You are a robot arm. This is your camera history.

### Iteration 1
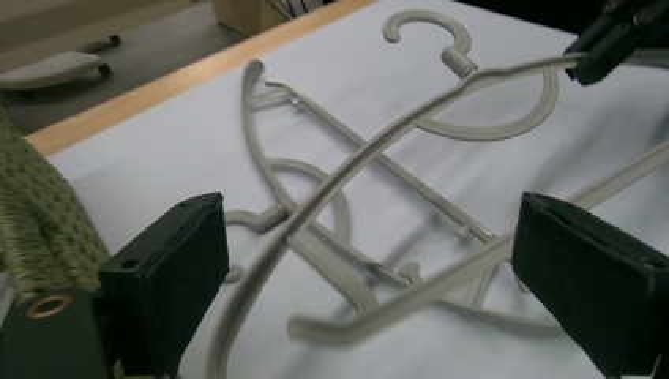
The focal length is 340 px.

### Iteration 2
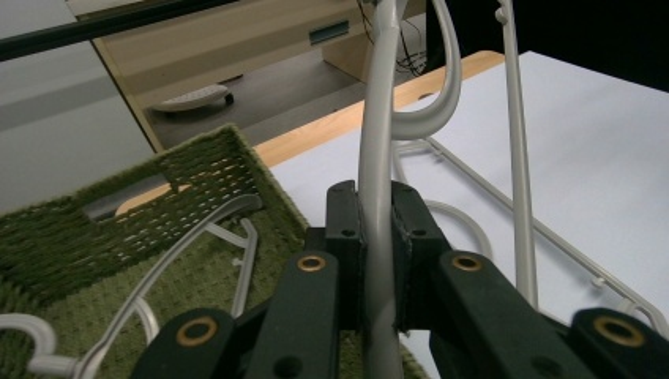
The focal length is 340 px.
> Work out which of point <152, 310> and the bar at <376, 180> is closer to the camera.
the bar at <376, 180>
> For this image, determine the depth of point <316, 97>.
1875 millimetres
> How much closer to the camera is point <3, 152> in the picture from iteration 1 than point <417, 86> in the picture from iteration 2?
459 millimetres
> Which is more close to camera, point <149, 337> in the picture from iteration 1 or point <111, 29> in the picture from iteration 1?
point <149, 337> in the picture from iteration 1
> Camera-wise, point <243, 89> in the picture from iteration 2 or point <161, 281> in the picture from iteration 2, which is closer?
point <161, 281> in the picture from iteration 2
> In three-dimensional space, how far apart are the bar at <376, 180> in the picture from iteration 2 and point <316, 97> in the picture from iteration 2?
1855 millimetres
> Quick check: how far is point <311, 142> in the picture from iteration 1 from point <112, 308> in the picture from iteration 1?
301 millimetres
